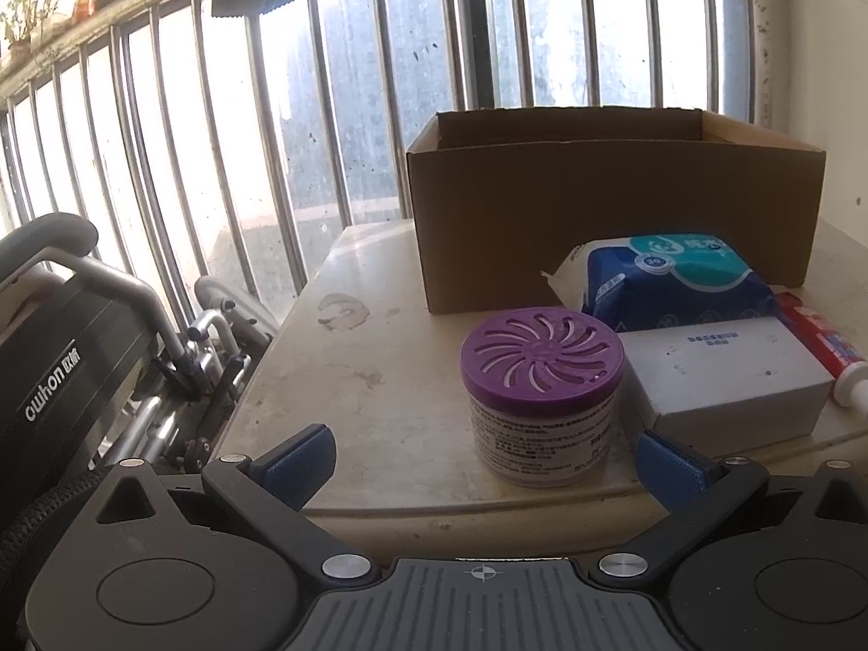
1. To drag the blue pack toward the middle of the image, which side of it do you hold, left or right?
Left
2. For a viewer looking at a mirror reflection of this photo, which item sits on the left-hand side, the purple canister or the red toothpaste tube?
The red toothpaste tube
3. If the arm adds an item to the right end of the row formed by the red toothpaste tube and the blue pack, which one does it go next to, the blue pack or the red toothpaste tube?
The red toothpaste tube
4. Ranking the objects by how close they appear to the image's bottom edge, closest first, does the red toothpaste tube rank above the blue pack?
Yes
